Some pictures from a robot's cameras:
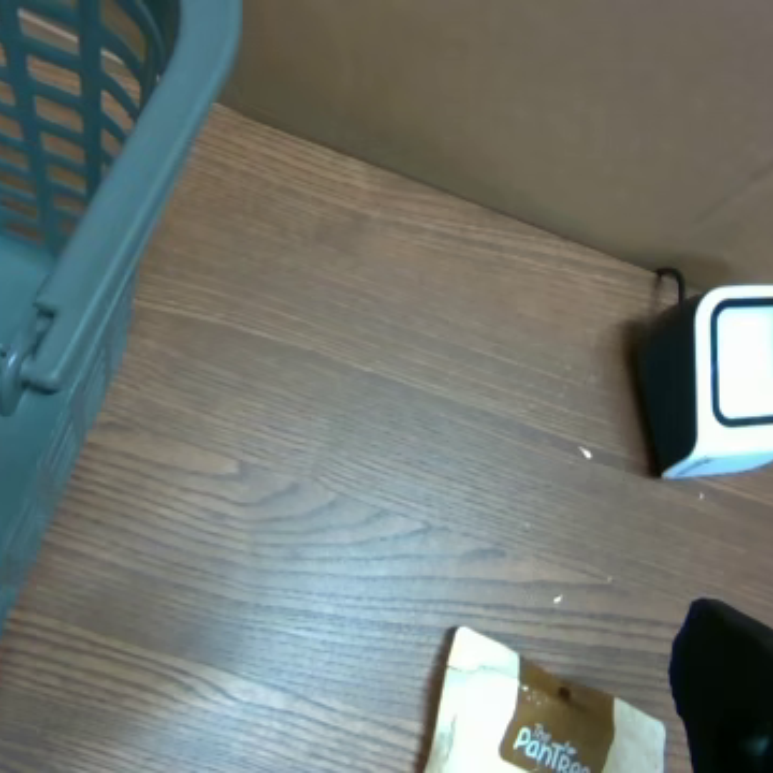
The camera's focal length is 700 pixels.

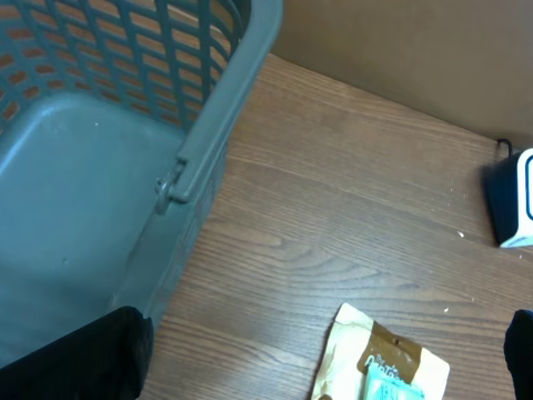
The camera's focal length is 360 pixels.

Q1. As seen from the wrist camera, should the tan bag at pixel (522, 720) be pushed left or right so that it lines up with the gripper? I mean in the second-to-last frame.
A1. left

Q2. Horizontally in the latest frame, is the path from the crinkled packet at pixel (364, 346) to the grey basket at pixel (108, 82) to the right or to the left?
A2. left

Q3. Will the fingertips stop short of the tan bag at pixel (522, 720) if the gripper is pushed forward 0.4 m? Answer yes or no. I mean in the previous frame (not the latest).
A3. No.

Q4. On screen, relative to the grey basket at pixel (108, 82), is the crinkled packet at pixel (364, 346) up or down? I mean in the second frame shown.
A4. down

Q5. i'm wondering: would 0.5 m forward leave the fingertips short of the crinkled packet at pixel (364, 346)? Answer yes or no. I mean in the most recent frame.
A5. No.

